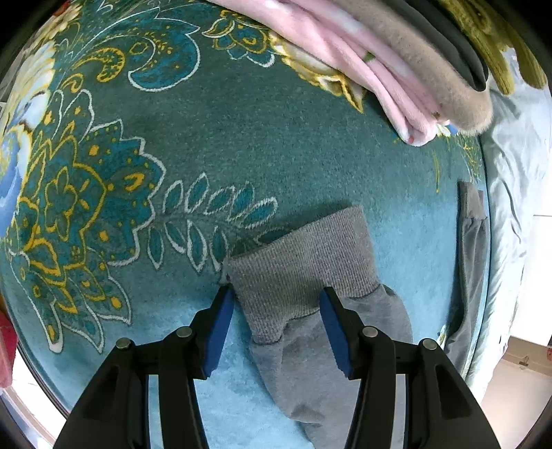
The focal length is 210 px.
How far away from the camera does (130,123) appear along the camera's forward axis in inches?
3.49

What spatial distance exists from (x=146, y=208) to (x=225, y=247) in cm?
4.9

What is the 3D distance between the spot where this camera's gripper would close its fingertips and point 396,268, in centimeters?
10.0

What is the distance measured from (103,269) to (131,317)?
0.032 m

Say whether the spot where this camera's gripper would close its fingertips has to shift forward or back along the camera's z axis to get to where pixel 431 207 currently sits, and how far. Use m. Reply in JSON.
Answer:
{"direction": "forward", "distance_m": 0.031}

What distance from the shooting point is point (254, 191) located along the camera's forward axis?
113 mm

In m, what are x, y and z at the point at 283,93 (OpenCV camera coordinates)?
(0.005, -0.090, 0.113)

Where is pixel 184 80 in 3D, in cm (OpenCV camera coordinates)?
(-5.5, -9.3, 9.4)

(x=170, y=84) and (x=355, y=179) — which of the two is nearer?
(x=170, y=84)

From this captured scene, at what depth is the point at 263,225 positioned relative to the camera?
0.382ft

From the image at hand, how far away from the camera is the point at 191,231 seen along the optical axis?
0.105 metres

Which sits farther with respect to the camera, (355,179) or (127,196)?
(355,179)

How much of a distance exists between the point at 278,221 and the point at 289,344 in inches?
3.07

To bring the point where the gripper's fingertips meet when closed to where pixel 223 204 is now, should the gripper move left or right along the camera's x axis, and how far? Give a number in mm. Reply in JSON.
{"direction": "left", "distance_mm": 27}

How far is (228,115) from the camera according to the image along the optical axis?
0.105 m

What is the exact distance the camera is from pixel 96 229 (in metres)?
0.089

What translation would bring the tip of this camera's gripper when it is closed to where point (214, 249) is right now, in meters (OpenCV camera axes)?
(-0.032, -0.027, -0.021)

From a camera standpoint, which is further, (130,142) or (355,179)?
(355,179)

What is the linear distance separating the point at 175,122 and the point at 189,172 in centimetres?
3.2

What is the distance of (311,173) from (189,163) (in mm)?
70

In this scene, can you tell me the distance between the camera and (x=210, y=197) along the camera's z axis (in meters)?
0.107

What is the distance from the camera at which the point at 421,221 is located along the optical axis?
157mm

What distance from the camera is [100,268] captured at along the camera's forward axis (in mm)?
90

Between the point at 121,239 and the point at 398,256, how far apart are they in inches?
7.55

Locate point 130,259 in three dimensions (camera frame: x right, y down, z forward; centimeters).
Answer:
(-7.8, 1.3, 9.5)
